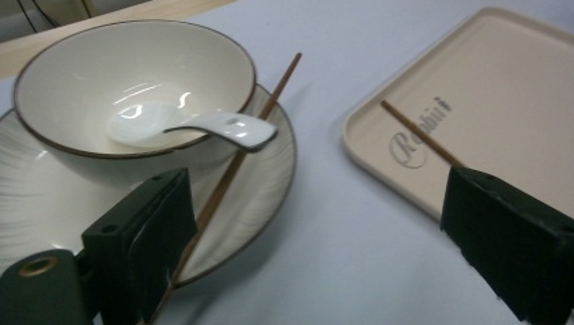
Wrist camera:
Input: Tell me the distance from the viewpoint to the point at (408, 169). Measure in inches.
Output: 8.8 in
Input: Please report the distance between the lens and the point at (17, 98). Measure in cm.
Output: 13.4 cm
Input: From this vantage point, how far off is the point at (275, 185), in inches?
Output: 7.1 in
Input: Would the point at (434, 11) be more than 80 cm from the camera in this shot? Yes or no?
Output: no
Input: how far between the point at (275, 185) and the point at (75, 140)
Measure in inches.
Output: 4.5 in
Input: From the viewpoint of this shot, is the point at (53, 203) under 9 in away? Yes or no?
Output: yes
